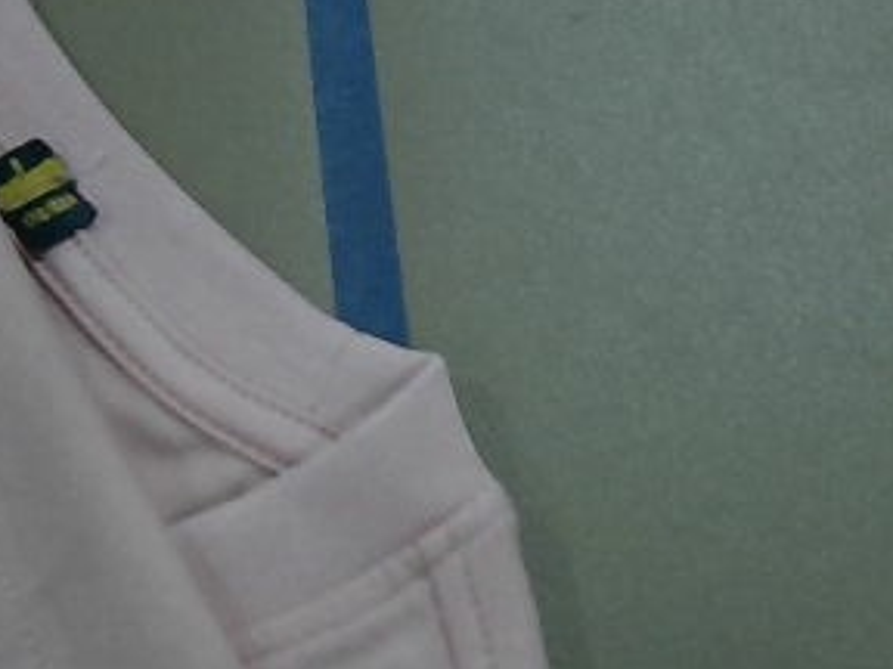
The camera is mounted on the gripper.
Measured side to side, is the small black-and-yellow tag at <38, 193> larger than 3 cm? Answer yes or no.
no
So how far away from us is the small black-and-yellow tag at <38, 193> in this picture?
around 21 cm
